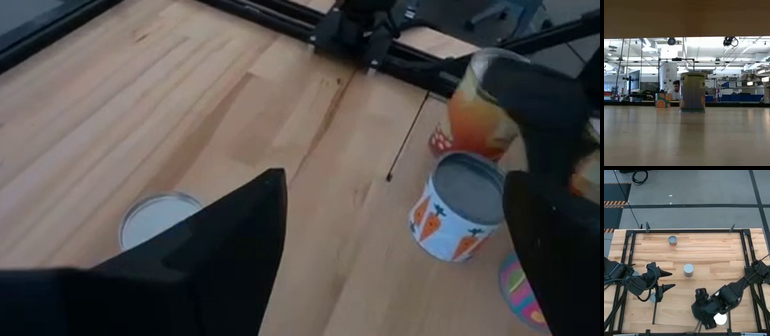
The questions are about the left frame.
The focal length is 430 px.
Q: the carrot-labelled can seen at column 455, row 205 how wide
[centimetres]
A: 5.7
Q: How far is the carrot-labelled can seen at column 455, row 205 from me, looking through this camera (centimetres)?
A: 29.8
